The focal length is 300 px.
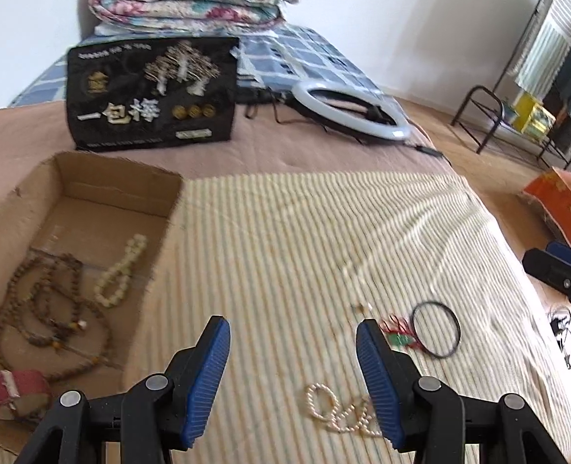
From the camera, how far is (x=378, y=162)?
18.79 inches

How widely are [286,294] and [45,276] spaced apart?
23.3cm

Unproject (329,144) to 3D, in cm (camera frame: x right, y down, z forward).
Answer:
(7.2, -14.4, 48.1)

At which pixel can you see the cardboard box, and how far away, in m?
[59,212], 0.261 m

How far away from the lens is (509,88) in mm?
1533

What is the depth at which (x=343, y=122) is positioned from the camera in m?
0.480

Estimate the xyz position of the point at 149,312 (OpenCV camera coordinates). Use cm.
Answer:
(-9.9, 5.7, 19.9)

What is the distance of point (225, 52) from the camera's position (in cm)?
34.1

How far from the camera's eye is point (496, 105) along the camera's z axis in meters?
1.614

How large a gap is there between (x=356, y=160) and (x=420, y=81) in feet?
5.701

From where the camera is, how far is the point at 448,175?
51.0 cm

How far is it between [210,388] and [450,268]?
1.174ft

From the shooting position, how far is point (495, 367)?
0.871 ft

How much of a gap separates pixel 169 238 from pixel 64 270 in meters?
0.121

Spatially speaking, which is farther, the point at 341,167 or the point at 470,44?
the point at 470,44

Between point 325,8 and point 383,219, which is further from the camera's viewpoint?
point 325,8

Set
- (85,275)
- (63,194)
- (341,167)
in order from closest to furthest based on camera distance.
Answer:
(85,275), (63,194), (341,167)

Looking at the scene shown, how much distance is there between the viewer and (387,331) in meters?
0.271
